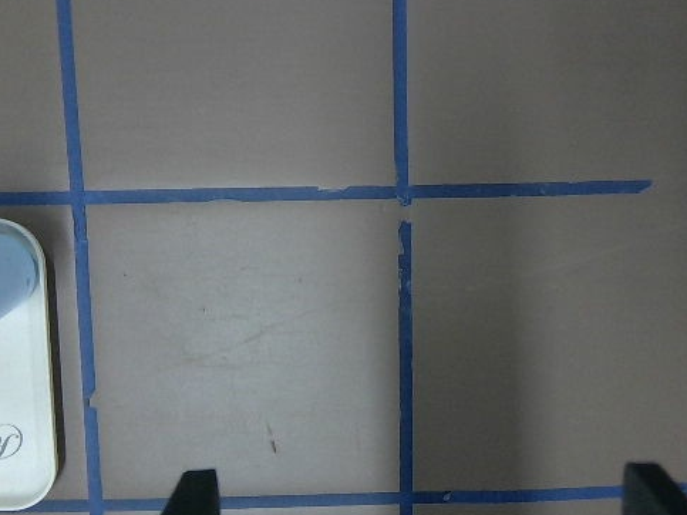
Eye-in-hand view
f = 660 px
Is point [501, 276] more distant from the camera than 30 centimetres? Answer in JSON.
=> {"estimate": true}
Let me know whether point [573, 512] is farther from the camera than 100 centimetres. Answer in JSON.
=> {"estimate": false}
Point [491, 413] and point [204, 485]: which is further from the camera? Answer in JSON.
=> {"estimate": "point [491, 413]"}
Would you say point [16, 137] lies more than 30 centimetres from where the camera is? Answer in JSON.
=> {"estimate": true}
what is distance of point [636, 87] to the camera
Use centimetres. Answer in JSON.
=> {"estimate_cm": 47.4}
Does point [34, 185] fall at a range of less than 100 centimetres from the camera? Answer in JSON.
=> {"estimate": true}
